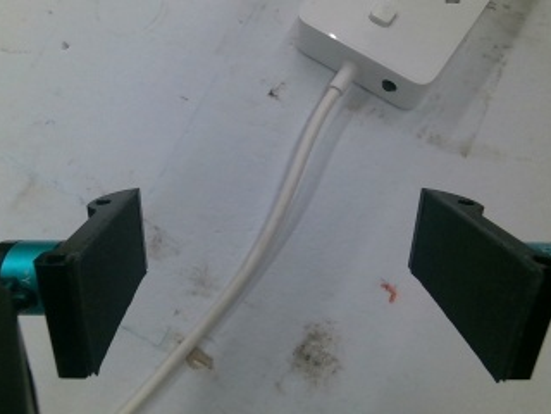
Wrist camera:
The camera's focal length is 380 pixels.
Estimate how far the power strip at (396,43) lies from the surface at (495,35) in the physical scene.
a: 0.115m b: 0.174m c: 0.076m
c
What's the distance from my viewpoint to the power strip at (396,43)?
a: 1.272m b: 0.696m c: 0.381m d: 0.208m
d
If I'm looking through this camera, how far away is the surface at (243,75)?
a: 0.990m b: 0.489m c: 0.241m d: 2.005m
c
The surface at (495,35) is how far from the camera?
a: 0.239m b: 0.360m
a
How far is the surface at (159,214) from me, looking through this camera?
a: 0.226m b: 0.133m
a
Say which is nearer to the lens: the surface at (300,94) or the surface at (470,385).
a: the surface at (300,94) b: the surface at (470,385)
b
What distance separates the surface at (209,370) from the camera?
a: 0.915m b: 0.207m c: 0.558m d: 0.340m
b
